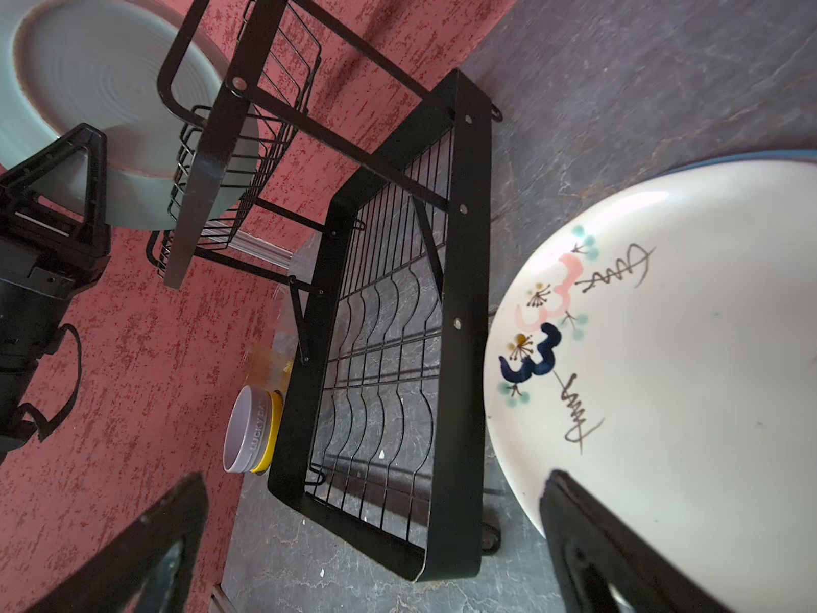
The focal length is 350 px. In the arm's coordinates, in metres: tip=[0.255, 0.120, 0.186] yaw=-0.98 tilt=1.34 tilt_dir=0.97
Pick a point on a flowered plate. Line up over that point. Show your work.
Flowered plate: at (707, 345)
Going straight down, the gripper lands at: (642, 530)
Gap right in the picture ~ 0.059 m
Gap up in the picture ~ 0.065 m
Picture right, in the arm's axes = (cos(yaw), sin(yaw)) = (cos(-0.98), sin(-0.98)) = (0.557, -0.830)
Picture up, in the arm's axes = (-sin(yaw), cos(yaw)) = (0.830, 0.557)
Move = gap right * picture right + gap up * picture up = 0.059 * (0.557, -0.830) + 0.065 * (0.830, 0.557) = (0.087, -0.013) m
Target = tip + move = (0.255, 0.120) + (0.087, -0.013) = (0.342, 0.107) m
Distance to move = sqrt(0.087**2 + (-0.013)**2) = 0.088 m
Lined up before moving (within 0.02 m)? 0.088 >= 0.02, so no
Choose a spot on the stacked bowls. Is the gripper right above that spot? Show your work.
Stacked bowls: at (250, 429)
Going straight down, the gripper lands at: (642, 530)
Gap right in the picture ~ -0.391 m
Gap up in the picture ~ 0.138 m
Picture right, in the arm's axes = (cos(yaw), sin(yaw)) = (cos(-0.98), sin(-0.98)) = (0.557, -0.830)
Picture up, in the arm's axes = (-sin(yaw), cos(yaw)) = (0.830, 0.557)
Move = gap right * picture right + gap up * picture up = -0.391 * (0.557, -0.830) + 0.138 * (0.830, 0.557) = (-0.103, 0.401) m
Target = tip + move = (0.255, 0.120) + (-0.103, 0.401) = (0.152, 0.521) m
Distance to move = sqrt((-0.103)**2 + 0.401**2) = 0.414 m
Lined up (within 0.02 m)? 0.414 >= 0.02, so no
